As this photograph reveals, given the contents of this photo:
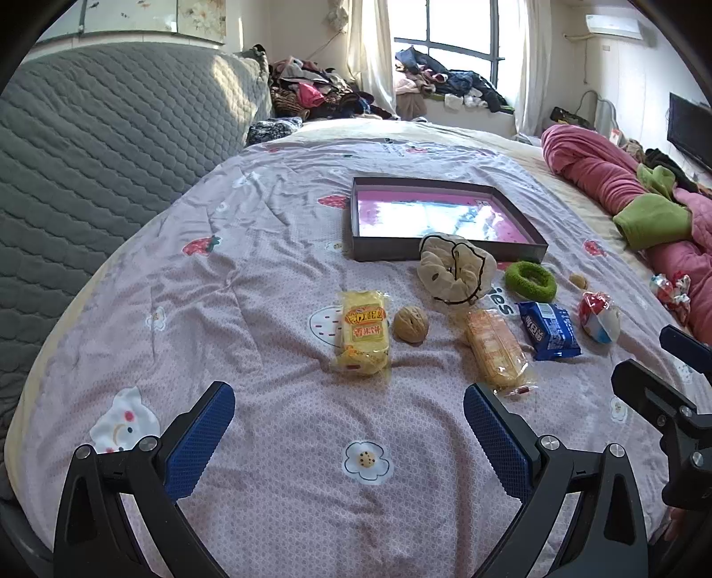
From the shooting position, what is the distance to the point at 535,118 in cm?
197.9

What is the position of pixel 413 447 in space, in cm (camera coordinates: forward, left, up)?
(17.5, -4.4, -10.3)

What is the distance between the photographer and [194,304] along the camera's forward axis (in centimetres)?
28.4

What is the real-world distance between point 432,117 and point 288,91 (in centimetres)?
159.7

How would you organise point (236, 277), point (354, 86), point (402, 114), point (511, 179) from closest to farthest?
point (236, 277)
point (511, 179)
point (354, 86)
point (402, 114)

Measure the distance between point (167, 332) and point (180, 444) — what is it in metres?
0.243

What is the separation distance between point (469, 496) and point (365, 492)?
7.3cm

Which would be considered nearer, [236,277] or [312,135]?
[236,277]

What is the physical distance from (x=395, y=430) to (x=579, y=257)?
44.6cm

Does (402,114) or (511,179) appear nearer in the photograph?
(511,179)

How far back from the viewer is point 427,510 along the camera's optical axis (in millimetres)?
141

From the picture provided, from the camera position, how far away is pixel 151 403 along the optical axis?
0.630ft

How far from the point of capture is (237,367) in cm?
22.7

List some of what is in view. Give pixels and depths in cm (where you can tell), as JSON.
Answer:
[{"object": "beige scrunchie", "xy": [456, 269], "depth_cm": 29.4}, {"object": "red-and-white egg-shaped pack", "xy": [599, 317]}, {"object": "grey quilted headboard", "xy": [97, 169]}, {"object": "blue biscuit pack", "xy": [549, 330], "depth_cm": 21.8}, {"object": "walnut", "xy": [410, 323], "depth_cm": 24.5}, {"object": "shallow dark box", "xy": [393, 248], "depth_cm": 34.8}]

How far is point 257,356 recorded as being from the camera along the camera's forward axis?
0.236m

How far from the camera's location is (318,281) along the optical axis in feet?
1.032

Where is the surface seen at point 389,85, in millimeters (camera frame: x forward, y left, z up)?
(1917, -344, 2023)

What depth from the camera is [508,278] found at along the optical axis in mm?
299
